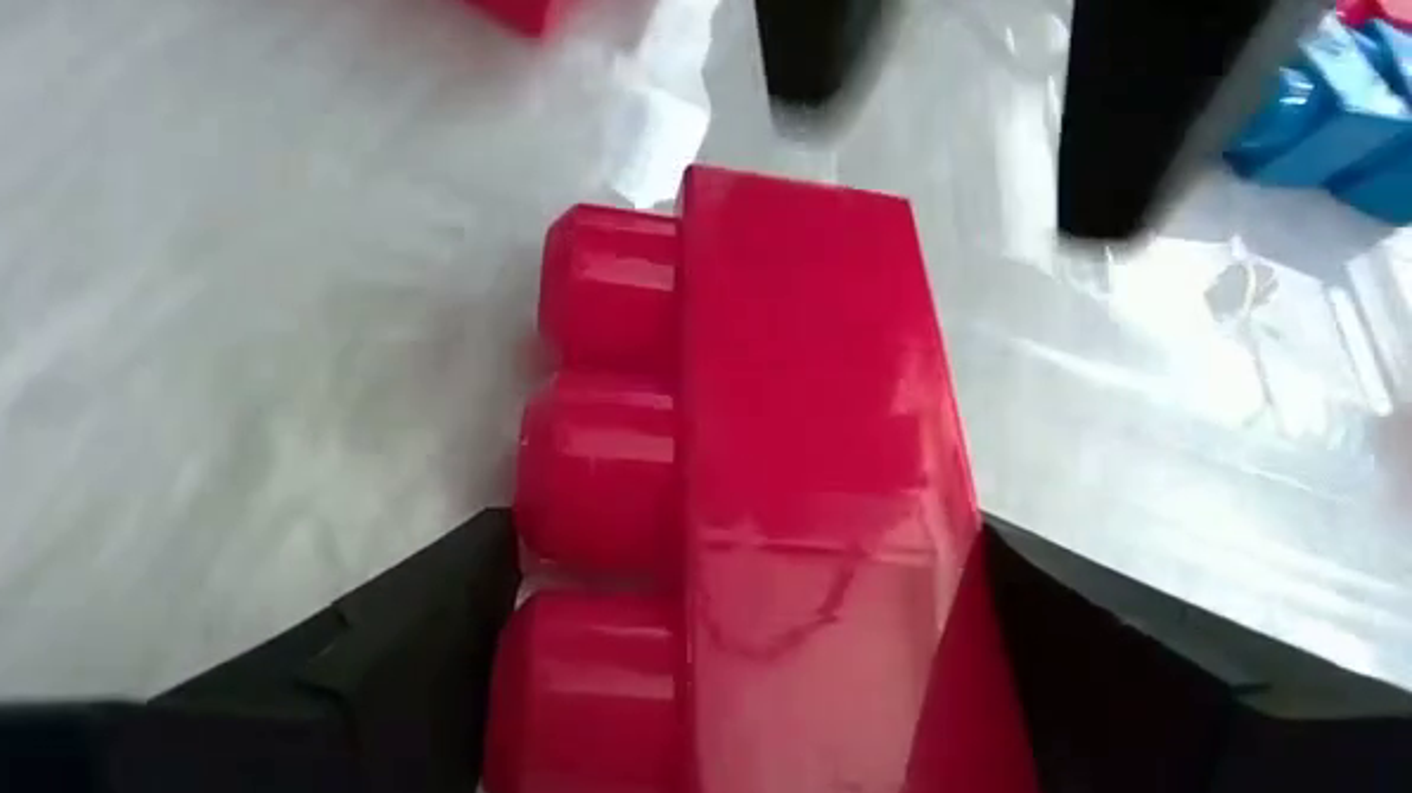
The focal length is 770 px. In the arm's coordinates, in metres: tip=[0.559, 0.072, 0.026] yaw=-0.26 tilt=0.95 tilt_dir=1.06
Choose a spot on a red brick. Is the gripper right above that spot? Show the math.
Red brick: at (752, 512)
Going straight down, the gripper lands at: (728, 558)
Error right in the image ≈ -0.006 m, ignoring height (the point only appears right of the landing spot because of the viewpoint)
Error up in the image ≈ -0.003 m
Image right, in the arm's axes = (cos(yaw), sin(yaw)) = (cos(-0.26), sin(-0.26)) = (0.966, -0.257)
Image up, in the arm's axes = (-sin(yaw), cos(yaw)) = (0.257, 0.966)
Move = error right × image right + error up × image up = -0.006 × (0.966, -0.257) + (-0.003) × (0.257, 0.966) = (-0.007, -0.001) m
Goal = tip + move = (0.559, 0.072) + (-0.007, -0.001) = (0.552, 0.071) m
Length of the move = √((-0.007)² + (-0.001)²) = 0.007 m
Lined up (within 0.02 m)? 0.007 < 0.02, so yes
